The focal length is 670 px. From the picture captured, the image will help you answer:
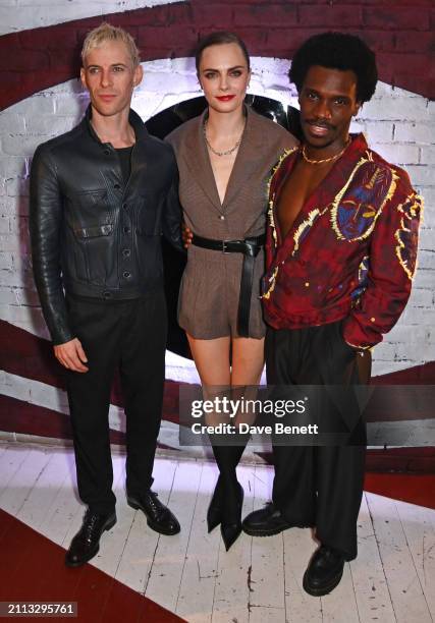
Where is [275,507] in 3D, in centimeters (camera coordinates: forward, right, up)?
(279, 24, -82)

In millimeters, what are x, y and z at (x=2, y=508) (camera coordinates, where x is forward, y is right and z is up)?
(2938, -942, -864)

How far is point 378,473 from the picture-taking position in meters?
3.28

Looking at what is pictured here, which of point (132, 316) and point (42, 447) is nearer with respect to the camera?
point (132, 316)

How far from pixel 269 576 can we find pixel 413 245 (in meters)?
1.34

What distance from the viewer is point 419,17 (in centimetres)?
269

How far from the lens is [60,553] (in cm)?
265

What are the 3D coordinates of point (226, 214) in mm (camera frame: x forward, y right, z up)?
(2451, 34, 356)

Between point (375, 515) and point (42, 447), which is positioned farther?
point (42, 447)

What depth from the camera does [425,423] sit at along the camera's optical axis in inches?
127

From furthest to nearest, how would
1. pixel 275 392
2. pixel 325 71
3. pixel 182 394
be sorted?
pixel 182 394 > pixel 275 392 > pixel 325 71

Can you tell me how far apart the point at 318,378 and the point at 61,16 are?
1.89 metres

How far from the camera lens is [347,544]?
2.48m

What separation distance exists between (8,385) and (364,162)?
2.20 meters

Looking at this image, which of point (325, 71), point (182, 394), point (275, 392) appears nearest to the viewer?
point (325, 71)

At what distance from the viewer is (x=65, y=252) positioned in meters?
2.43

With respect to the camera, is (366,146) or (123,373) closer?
(366,146)

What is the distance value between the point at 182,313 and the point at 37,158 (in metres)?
0.78

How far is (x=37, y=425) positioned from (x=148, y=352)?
1.21 metres

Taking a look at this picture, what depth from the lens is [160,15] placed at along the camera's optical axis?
2807mm

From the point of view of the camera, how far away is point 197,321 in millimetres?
2543

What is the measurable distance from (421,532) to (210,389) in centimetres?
108

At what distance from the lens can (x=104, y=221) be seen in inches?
93.2
